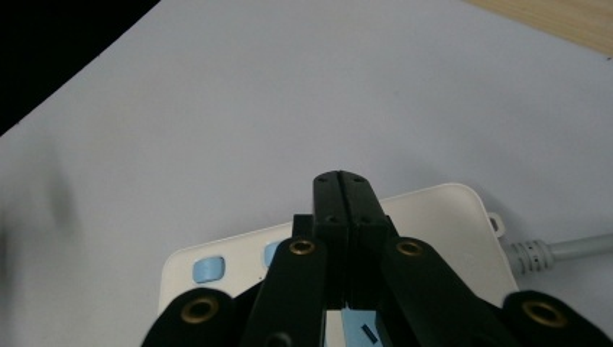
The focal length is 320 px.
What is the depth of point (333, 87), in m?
0.224
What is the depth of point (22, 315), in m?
0.245
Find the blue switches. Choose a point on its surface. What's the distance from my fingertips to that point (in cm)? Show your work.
Where the fingertips would meet: at (330, 191), depth ≈ 11.2 cm
Blue switches: at (207, 268), depth ≈ 16.3 cm
Forward = object depth − fingertip depth = 16.3 − 11.2 = 5.1 cm
Right of the fingertips ≈ -6.0 cm
Down from the fingertips ≈ 4.3 cm
Total distance = √(forward² + right² + down²) = √(5.1² + (-6.0)² + 4.3²) = 9.0 cm
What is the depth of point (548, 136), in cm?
15.8
